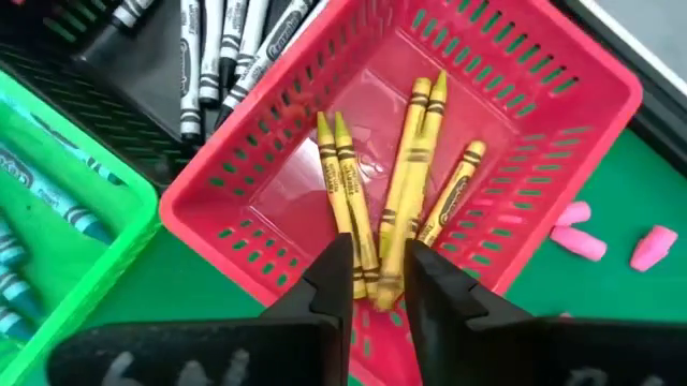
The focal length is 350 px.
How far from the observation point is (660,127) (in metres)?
0.183

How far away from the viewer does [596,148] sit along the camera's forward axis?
0.137 meters

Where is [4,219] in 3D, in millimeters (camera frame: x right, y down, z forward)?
(-167, 12, 168)

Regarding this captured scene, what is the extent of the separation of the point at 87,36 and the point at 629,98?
9.54 inches

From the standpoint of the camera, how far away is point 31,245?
0.169 m

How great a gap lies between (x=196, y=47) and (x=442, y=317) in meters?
0.173

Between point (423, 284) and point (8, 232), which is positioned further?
point (8, 232)

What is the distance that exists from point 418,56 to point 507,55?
4.5 centimetres

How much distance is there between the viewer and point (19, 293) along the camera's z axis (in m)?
0.161

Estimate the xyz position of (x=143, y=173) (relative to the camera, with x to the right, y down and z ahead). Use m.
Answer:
(-0.072, -0.007, 0.122)

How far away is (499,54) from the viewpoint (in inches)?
6.36

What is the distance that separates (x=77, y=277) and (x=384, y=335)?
6.03 inches

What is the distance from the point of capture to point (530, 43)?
0.480 feet

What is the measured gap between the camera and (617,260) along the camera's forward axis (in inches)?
7.37

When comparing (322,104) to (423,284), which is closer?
(423,284)

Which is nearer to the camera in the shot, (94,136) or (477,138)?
(94,136)

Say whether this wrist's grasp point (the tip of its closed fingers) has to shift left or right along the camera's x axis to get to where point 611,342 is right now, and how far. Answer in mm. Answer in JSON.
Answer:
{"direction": "right", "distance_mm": 17}

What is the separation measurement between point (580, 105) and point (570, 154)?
0.028 metres

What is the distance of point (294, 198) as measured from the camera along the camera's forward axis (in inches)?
6.93

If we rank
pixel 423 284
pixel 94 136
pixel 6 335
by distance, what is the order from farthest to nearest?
pixel 6 335 > pixel 94 136 > pixel 423 284

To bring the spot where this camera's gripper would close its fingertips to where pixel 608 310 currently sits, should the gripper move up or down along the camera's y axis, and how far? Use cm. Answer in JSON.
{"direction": "down", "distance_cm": 4.4}

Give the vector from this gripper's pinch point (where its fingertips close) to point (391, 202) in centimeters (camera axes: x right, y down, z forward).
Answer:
(1.1, -1.5, 6.5)

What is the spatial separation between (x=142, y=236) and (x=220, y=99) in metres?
0.080

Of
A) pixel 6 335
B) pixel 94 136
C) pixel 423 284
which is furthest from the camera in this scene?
pixel 6 335

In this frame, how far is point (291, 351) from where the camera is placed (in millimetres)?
38

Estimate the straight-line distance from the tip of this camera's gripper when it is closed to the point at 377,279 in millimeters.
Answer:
62

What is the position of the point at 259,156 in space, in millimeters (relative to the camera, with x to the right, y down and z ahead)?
(-39, -17, 154)
